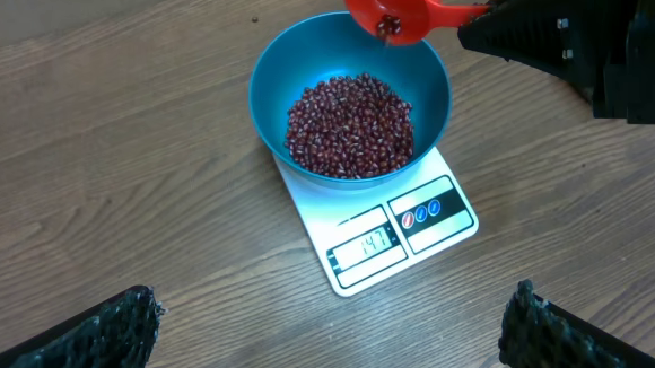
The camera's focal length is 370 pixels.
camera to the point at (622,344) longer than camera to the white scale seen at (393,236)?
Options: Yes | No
No
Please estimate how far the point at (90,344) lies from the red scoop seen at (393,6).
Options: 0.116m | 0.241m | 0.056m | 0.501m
0.241m
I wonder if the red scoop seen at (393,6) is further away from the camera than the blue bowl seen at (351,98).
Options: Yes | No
No
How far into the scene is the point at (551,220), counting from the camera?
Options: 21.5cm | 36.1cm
36.1cm
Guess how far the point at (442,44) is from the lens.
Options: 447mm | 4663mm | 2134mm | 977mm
447mm
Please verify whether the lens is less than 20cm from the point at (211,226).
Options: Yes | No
No
